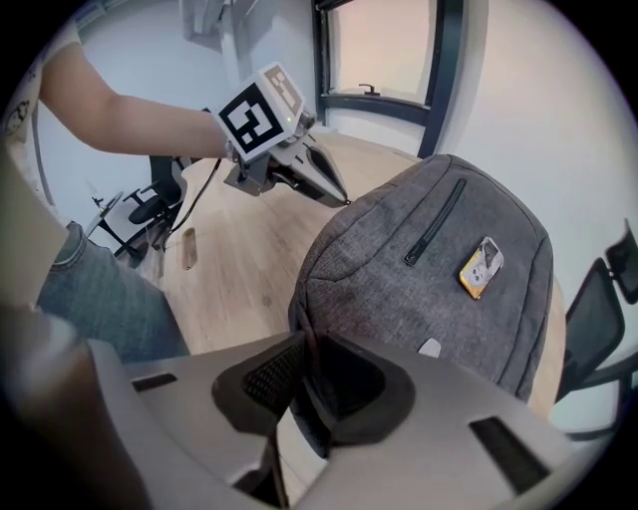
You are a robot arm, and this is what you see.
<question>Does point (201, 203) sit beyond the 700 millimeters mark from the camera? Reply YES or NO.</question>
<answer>NO</answer>
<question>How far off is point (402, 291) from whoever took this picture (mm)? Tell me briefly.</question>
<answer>The camera is 137 millimeters from point (402, 291).</answer>
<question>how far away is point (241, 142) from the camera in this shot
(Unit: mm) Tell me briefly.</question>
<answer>It's about 113 millimeters away.</answer>
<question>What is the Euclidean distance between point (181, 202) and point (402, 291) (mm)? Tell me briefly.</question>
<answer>I get 539 millimeters.</answer>
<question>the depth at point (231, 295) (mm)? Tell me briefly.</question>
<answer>Its depth is about 170 millimeters.</answer>
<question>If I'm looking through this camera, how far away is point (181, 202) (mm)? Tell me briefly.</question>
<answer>Depth: 324 millimeters.</answer>
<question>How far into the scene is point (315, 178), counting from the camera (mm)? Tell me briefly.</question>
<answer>Its depth is about 168 millimeters.</answer>
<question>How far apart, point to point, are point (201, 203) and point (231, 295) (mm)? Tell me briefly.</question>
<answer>Around 286 millimeters.</answer>
